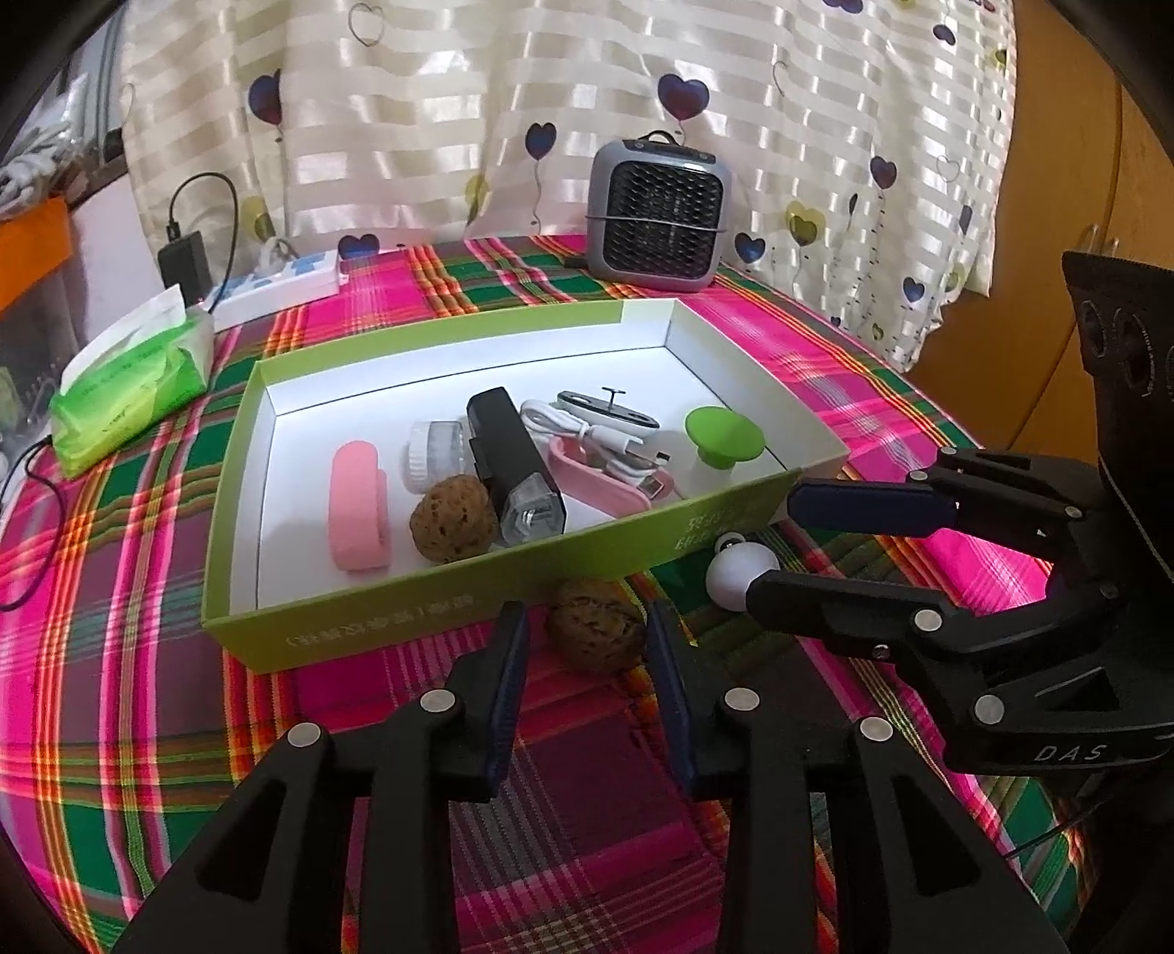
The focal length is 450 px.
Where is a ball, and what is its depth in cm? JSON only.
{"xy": [736, 577], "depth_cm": 14.0}
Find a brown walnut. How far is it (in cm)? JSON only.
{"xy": [596, 641], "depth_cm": 11.8}
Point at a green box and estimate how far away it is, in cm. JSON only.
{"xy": [352, 621], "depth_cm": 11.0}
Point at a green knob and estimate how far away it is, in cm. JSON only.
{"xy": [723, 436], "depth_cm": 17.1}
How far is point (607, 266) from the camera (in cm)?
34.5
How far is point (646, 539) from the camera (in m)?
0.142
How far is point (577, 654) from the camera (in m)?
0.119
